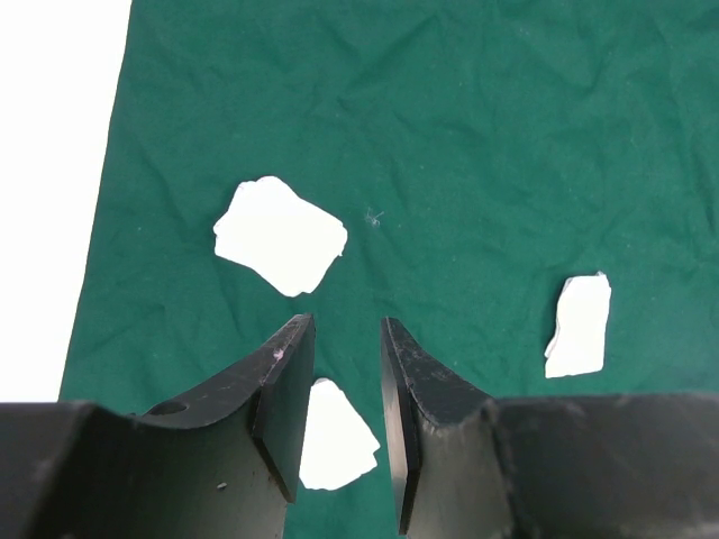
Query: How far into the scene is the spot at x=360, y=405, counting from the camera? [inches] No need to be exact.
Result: 12 in
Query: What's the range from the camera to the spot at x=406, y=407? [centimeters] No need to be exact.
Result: 8 cm
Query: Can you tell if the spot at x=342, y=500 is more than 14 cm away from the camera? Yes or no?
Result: yes
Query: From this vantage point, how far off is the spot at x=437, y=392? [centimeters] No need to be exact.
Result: 8 cm
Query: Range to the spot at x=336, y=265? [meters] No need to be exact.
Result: 0.28 m
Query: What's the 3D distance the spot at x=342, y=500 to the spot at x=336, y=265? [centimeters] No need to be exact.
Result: 17 cm
